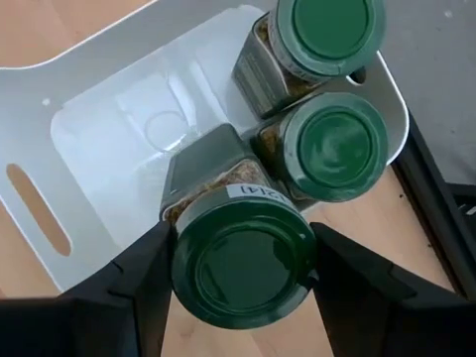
[request] The green-lidded spice jar at (314, 40) would end up on which side, left or right, if the picture were turned through 360°?
[reply] Right
[request] If you slide a card upward over the picture from the bottom, which of the lid at (334, 140) or the green-lidded spice jar at (314, 40) disappears later?
[reply] The green-lidded spice jar
